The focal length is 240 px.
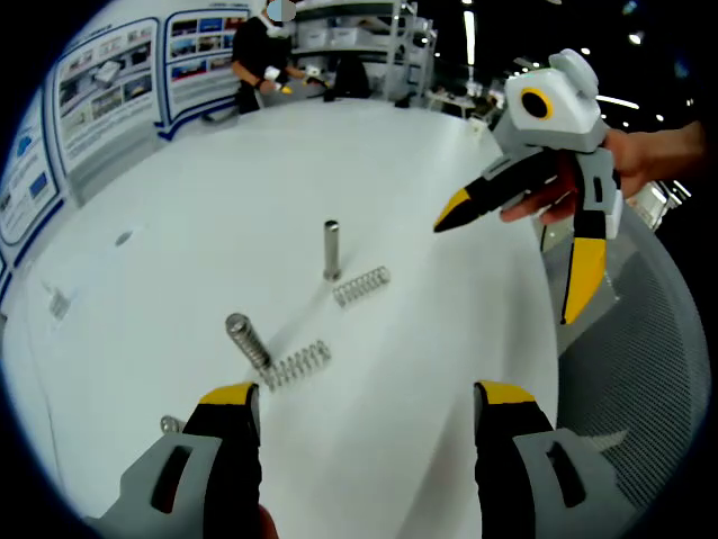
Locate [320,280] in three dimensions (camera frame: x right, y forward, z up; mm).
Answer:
(-35, 216, -10)

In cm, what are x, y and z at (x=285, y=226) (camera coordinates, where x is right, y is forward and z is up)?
(-8.7, 26.9, 5.0)

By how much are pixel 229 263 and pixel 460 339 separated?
233 mm

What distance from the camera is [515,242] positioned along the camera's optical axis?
0.933 feet

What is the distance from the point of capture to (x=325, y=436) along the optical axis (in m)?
0.125

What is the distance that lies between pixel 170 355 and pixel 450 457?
9.08 inches

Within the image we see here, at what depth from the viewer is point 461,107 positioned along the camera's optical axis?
12.806 ft

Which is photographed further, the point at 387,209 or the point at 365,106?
the point at 365,106

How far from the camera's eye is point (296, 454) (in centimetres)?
11.4

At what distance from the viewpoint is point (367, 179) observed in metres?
0.367

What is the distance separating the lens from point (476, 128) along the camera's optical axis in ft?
2.351

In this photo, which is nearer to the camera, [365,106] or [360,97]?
[365,106]

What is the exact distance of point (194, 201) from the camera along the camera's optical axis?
307mm

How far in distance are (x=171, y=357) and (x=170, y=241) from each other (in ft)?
0.565

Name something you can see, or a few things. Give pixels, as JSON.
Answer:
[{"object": "person", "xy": [263, 44]}]

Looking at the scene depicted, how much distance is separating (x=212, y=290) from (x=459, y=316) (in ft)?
0.758

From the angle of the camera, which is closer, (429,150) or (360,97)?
(429,150)

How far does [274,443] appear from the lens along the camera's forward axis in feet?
0.384
